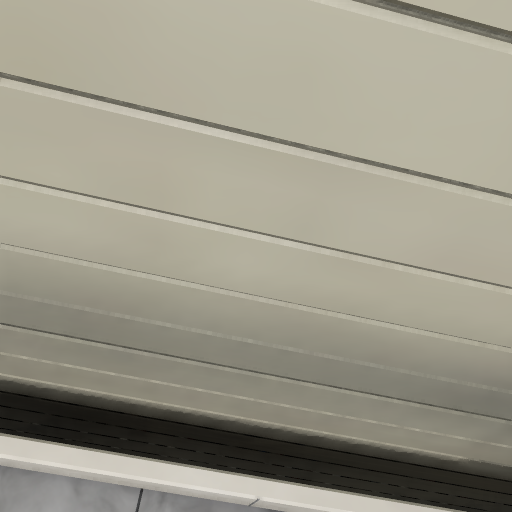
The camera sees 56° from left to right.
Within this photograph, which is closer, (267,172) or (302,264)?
(267,172)

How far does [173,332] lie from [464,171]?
14.72 inches

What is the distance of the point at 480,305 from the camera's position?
444 millimetres

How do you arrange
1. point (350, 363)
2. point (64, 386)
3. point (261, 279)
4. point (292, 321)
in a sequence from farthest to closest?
point (64, 386) → point (350, 363) → point (292, 321) → point (261, 279)

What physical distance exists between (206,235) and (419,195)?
0.562ft

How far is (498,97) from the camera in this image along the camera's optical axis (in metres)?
0.269

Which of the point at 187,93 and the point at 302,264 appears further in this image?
the point at 302,264

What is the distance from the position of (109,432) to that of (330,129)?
0.904m

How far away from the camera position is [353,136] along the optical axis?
0.994 feet

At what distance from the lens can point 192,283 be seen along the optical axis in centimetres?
47.9

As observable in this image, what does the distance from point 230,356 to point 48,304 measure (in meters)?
0.223

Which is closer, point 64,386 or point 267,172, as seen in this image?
point 267,172

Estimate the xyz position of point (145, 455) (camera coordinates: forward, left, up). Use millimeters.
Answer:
(1149, 262, -473)

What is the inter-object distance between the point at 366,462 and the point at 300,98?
2.823 feet

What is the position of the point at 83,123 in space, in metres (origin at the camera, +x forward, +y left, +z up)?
(0.321, 0.114, 0.088)

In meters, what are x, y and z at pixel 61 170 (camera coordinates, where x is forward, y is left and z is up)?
(0.361, 0.145, 0.064)

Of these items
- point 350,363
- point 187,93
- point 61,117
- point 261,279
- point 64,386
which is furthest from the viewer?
point 64,386

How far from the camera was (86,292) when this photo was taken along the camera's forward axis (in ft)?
1.686

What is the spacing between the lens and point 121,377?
2.362 feet

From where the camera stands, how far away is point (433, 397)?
2.099ft

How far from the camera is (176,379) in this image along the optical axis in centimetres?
69.9

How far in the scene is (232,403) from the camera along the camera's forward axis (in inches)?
29.84

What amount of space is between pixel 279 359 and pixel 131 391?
0.296 meters
